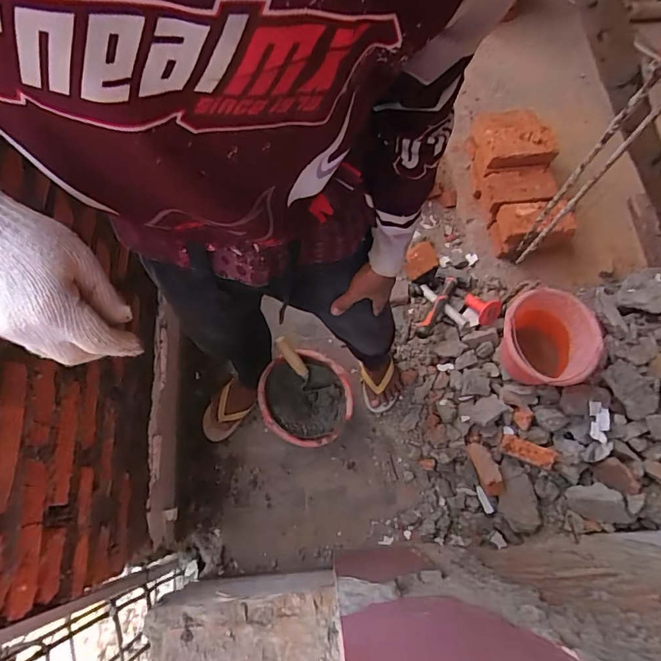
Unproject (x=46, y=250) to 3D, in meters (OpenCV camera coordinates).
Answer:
(-0.199, -0.056, 0.322)

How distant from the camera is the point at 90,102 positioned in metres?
0.24

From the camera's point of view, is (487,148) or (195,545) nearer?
(195,545)

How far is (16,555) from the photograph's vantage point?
0.60 metres

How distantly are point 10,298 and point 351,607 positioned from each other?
649 millimetres

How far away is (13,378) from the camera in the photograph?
0.63m

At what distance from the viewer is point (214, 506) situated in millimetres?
1286

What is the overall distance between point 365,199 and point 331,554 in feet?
3.35

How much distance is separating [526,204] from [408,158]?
1016 mm

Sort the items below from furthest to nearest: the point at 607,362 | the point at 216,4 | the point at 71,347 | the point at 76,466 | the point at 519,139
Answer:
the point at 519,139
the point at 607,362
the point at 76,466
the point at 71,347
the point at 216,4

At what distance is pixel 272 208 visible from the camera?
416mm

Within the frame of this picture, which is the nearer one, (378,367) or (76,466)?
(76,466)

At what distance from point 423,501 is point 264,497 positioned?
1.459 ft

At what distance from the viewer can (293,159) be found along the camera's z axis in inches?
14.59

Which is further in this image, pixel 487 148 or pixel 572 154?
pixel 572 154

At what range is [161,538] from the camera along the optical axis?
3.468 feet

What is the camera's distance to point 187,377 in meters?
1.38

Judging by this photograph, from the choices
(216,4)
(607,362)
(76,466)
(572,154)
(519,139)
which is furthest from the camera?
(572,154)

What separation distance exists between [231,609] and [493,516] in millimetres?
730

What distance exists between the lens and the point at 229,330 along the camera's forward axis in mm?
1355

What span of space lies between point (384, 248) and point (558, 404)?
0.92 metres

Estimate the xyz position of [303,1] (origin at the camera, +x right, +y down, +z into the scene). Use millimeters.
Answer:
(-12, -153, 213)

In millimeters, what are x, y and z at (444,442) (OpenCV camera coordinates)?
(326, 319, 1308)
